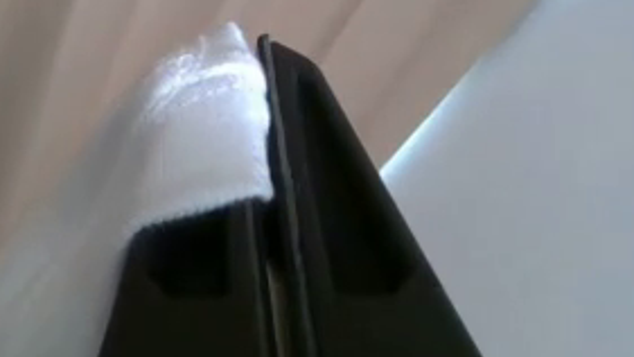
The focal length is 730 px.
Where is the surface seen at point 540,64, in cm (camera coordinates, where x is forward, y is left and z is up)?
(102.9, -29.6, 15.6)

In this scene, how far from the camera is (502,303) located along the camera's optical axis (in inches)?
42.39

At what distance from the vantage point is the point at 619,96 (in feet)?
3.094

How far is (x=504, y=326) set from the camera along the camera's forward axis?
1.072m

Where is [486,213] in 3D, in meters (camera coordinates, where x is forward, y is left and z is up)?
(1.101, -0.235, -0.046)

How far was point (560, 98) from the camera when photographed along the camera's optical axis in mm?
1006

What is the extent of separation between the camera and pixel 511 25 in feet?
3.492

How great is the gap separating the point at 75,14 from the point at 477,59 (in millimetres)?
586

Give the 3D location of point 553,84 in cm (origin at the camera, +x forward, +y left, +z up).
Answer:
(101.2, -30.7, 12.6)

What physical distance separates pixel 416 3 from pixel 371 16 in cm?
6.2

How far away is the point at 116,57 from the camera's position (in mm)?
963

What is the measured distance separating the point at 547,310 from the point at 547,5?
400 millimetres

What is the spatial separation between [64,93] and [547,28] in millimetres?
670

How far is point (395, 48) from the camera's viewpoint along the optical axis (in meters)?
1.061

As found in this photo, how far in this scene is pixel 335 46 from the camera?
40.50 inches

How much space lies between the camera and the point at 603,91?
95.9 cm
